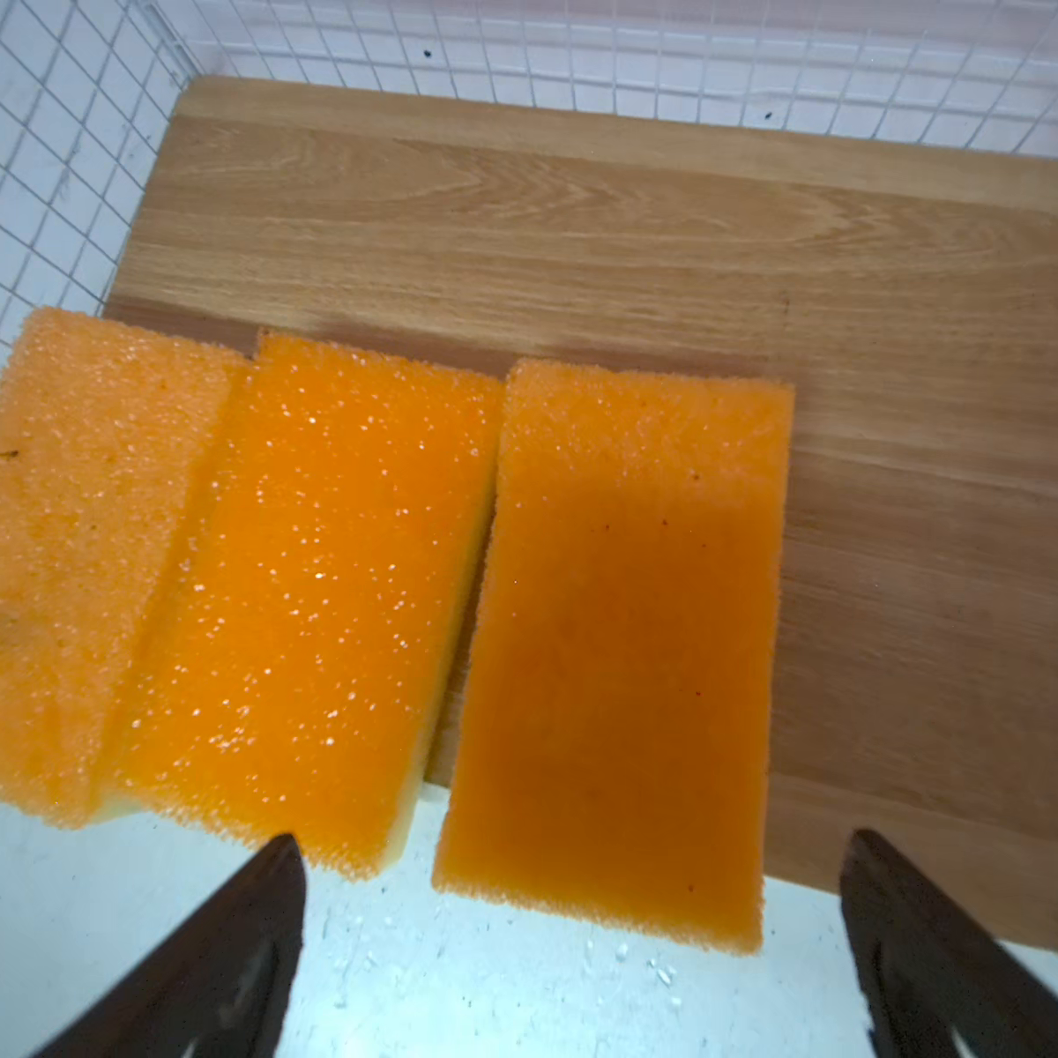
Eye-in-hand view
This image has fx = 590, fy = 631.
Would the orange underside at (301,644) go between two walls 200 mm apart?
A. No
B. Yes
=> B.
I'm curious how wide the orange sponge at (612,751) is.
A. 67 mm
B. 113 mm
=> A.
